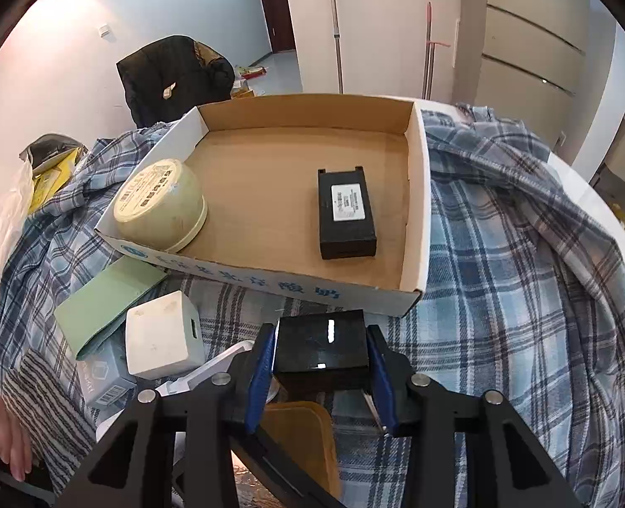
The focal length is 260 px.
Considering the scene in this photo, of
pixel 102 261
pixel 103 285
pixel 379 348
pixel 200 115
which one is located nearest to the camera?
pixel 379 348

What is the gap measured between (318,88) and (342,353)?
5.673ft

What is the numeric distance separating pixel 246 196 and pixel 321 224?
80 mm

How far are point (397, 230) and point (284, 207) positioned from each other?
84 mm

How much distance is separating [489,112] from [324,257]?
0.29 metres

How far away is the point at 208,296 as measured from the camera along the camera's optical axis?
0.519 feet

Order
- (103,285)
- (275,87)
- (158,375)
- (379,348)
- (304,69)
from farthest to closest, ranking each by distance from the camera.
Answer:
1. (275,87)
2. (304,69)
3. (103,285)
4. (158,375)
5. (379,348)

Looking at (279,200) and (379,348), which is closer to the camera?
(379,348)

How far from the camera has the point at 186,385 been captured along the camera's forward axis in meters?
0.12

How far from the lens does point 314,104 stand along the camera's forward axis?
22.0cm

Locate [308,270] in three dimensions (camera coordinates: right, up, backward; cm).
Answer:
(-0.2, -1.0, -16.0)

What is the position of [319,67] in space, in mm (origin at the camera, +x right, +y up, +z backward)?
(36, 1153, -1275)

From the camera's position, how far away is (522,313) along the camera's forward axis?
121mm

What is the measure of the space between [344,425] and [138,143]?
39.8cm

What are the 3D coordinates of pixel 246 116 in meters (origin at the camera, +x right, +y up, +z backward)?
(-0.073, 0.152, -0.248)

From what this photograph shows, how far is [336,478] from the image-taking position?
3.38 inches

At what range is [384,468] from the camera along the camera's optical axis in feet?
0.30

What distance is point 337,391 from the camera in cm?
11.9

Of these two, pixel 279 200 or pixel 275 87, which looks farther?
pixel 275 87

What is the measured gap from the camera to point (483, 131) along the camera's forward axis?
20.2 cm

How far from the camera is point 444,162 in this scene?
192 millimetres

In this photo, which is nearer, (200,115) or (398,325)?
(398,325)

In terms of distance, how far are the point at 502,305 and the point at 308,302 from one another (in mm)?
124
